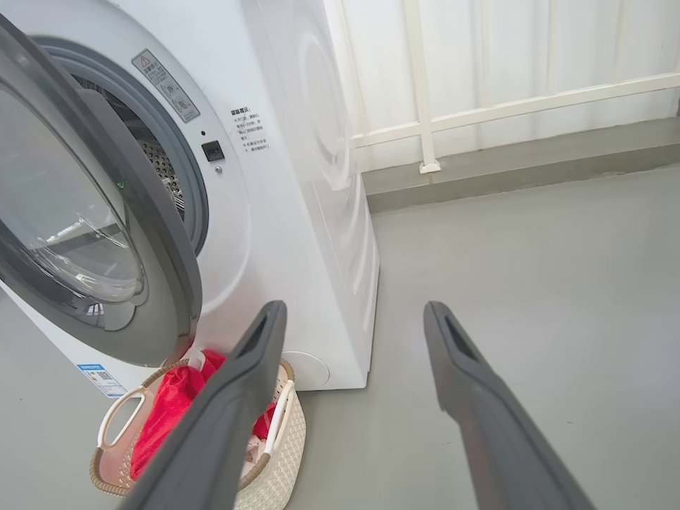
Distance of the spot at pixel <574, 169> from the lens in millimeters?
Around 1071 mm.
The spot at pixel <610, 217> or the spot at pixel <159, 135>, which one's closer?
The nearer one is the spot at pixel <159, 135>.
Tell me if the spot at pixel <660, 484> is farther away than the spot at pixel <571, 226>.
no
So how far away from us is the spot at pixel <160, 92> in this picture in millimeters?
Approximately 393 mm.
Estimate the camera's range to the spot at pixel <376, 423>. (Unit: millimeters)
It's 577 mm away.
